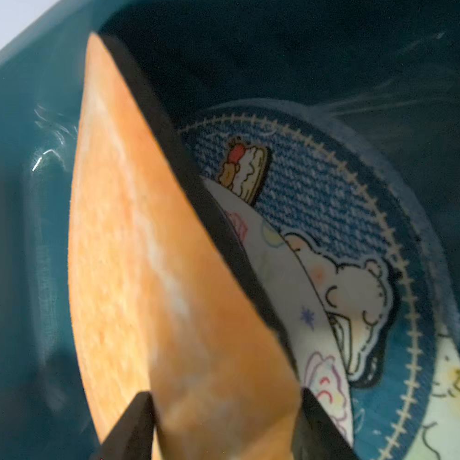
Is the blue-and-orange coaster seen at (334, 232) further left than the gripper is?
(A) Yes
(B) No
B
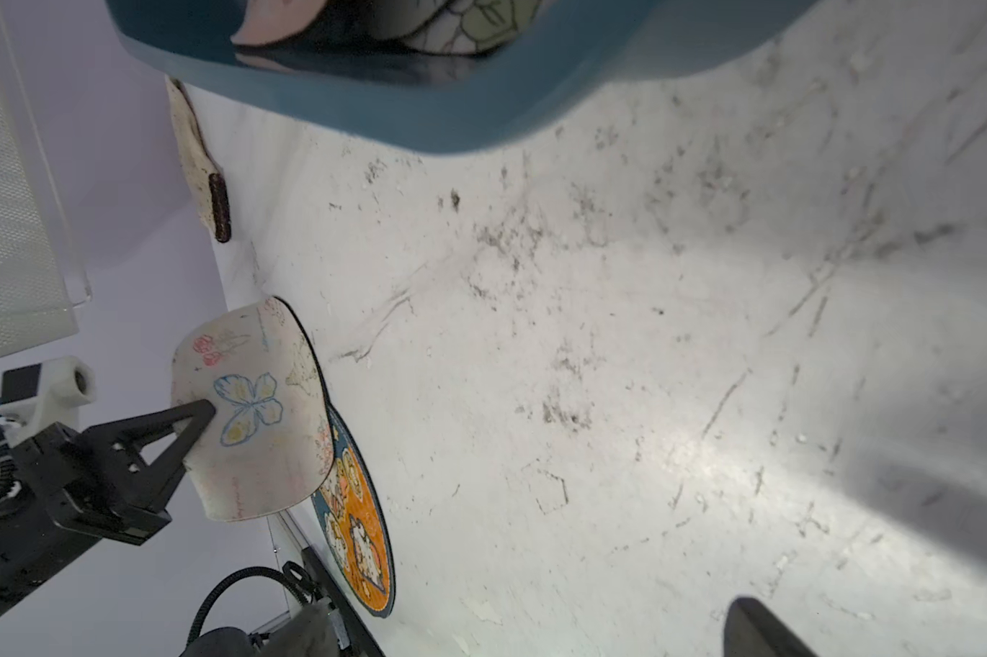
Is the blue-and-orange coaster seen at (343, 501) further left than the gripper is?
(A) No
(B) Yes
B
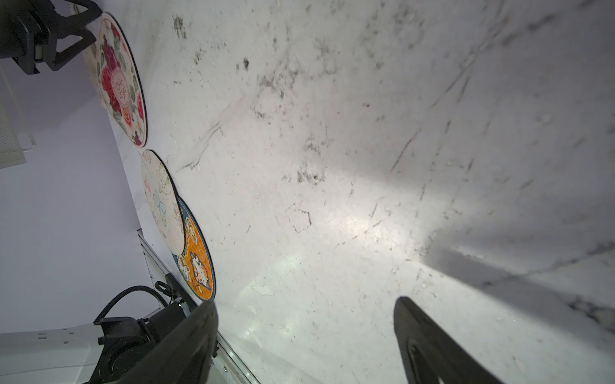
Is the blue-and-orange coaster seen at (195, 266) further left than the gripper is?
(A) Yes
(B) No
A
